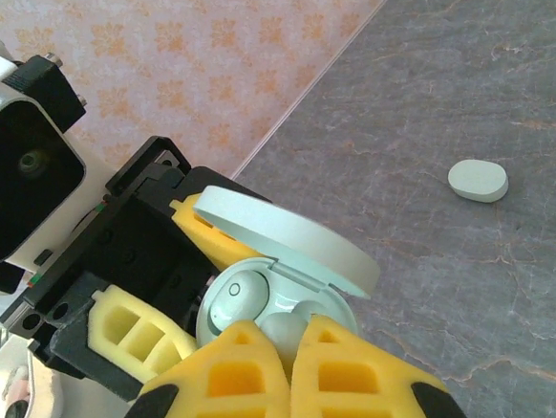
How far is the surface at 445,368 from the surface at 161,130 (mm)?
576 mm
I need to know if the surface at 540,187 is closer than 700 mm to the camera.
yes
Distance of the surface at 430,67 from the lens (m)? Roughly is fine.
0.53 m
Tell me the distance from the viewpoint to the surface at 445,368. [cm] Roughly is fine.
35 cm
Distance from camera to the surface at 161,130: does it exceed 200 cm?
no
